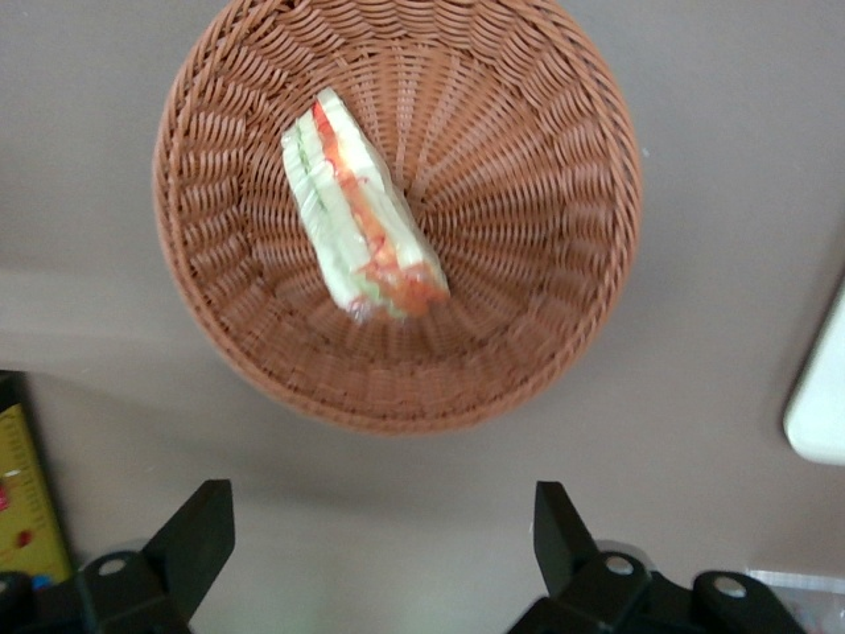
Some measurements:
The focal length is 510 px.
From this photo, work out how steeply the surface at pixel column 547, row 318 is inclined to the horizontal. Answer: approximately 55 deg
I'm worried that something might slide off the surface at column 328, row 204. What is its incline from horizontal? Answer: approximately 54 deg
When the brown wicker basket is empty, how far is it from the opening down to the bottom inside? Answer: approximately 45 mm
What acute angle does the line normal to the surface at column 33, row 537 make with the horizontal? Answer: approximately 3 deg
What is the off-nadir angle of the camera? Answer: approximately 22 deg
